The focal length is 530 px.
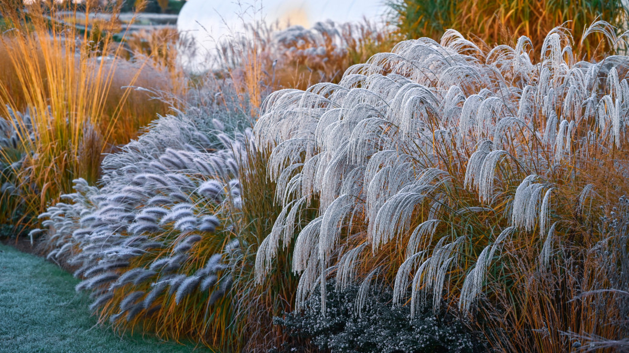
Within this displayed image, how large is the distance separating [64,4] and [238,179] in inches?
129

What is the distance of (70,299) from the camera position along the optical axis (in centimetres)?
387

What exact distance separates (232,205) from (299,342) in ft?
2.86

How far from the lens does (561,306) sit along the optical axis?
2.04 m

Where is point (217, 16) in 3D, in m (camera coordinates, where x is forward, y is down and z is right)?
(16.88, -5.10, -3.08)

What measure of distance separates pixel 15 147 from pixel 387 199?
201 inches

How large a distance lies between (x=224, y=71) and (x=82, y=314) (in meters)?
4.79

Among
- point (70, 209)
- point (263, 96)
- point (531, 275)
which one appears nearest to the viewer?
point (531, 275)

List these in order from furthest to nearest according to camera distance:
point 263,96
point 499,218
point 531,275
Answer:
1. point 263,96
2. point 499,218
3. point 531,275

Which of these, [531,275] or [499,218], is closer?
[531,275]

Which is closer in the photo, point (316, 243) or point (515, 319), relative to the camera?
point (515, 319)

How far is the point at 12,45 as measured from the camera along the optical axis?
6043 mm

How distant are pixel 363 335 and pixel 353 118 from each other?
100 centimetres

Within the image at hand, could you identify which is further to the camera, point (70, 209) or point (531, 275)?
point (70, 209)

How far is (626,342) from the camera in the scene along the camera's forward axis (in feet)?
5.05

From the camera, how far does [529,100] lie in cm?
295

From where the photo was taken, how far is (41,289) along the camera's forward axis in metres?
4.00

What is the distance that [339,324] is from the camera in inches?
105

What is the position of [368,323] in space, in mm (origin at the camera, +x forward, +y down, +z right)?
(2475, 689, 253)

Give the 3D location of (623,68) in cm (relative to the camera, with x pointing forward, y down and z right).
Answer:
(353, -72, 206)

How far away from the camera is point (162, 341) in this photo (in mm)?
3279

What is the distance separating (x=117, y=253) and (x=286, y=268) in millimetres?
1195

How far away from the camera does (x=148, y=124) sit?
595 centimetres
